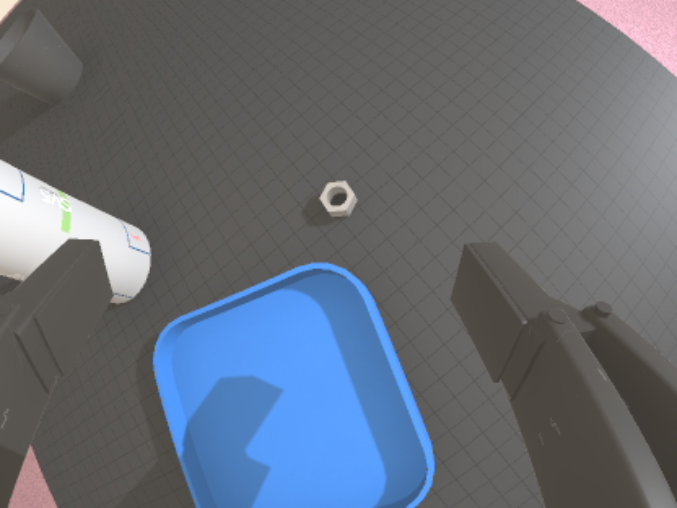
[request] Along the hand's own axes, what displacement gets it to the tray near (292, 411) in cm? Number only. Positive means left and down and forward.
[reply] (-0.3, +10.0, +2.6)
[request] Gripper aimed at pixel (445, 175), within 5 cm? Return a boolean.
[reply] False
[request] Needed: the hand-frame displacement taking the fingertips to the cup near (34, 59). (Unit: cm) Number only. Count left and down and forward as positive.
[reply] (+24.4, -7.2, +23.2)
[request] Which do the jaws come closer to, pixel (541, 129) or the can near (23, 222)?
[reply] can near (23, 222)
[request] Please report the left/right offset of the nut near (332, 192) from the gripper. (Unit: cm) Number only. Use signs: + is left.
[reply] -2.5
[request] What depth does the camera see the nut near (332, 192) at in cm? Number only.
[reply] 19.9
[request] In the approach direction, what's the distance between the fingertips and pixel (537, 158) in cm? Number only.
[reply] 7.9
